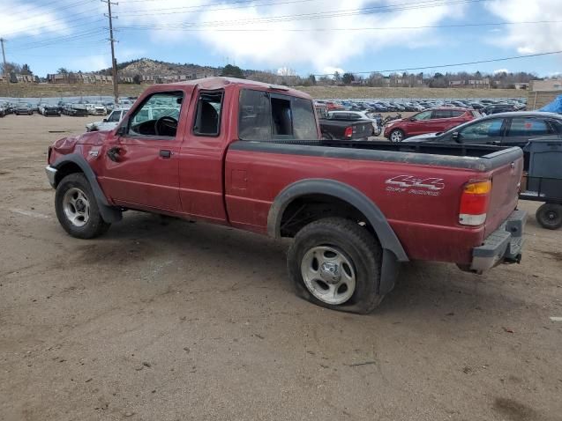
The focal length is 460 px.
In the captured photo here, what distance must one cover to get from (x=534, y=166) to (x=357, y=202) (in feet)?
15.3

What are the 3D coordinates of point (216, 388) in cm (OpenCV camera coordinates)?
(-40, 112, 285)

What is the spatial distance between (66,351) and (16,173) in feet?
31.7

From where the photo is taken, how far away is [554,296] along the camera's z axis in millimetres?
4283

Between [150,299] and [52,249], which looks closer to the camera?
[150,299]

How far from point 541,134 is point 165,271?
886 cm

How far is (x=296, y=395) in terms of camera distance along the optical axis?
2797mm

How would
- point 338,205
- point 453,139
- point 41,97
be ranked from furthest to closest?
point 41,97 > point 453,139 > point 338,205

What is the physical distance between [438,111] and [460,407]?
19.4 meters

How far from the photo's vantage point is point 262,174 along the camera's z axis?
3.98 metres

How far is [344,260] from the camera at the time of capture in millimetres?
3765

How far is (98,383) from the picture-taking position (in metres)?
2.87

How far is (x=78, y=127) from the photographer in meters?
32.7

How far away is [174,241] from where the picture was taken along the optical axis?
228 inches

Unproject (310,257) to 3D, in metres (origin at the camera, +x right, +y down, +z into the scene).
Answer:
(0.25, 0.41, 3.95)

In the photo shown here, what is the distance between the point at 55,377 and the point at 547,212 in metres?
6.79

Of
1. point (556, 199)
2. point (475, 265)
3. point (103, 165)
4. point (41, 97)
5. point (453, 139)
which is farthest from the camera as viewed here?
point (41, 97)

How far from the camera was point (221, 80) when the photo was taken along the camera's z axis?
4.59m

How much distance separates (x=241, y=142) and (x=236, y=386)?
221cm

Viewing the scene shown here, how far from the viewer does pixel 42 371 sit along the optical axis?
300 cm

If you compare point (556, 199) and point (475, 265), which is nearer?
point (475, 265)

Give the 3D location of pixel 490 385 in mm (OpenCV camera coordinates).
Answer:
(1341, 1123, 2919)

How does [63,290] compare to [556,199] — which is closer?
[63,290]
